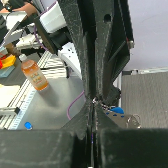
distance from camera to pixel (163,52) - 704 millimetres
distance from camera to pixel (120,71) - 183 millimetres
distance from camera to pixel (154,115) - 537 millimetres
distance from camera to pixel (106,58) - 153 millimetres
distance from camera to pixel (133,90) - 654 millimetres
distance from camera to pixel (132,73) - 750 millimetres
